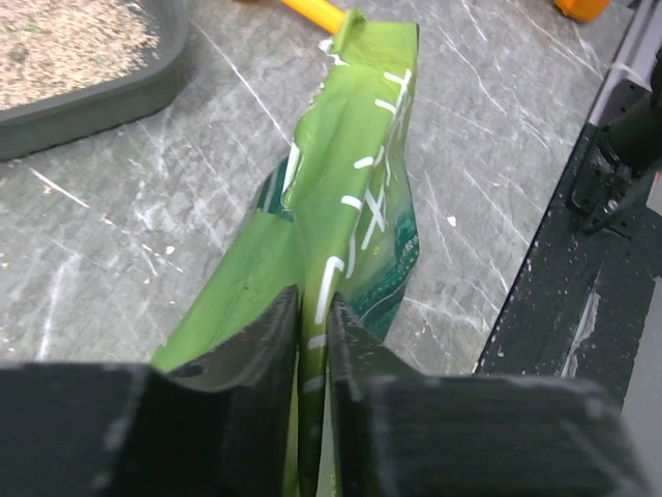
Which way should I jog the tool to line it up with the litter box seen at column 47, row 123, left or right? Answer in a sentence. I'd say left.
how far do I still have to push forward to be even with the litter box seen at column 47, row 123
Give it in centimeters. Tell me briefly. 18.3 cm forward.
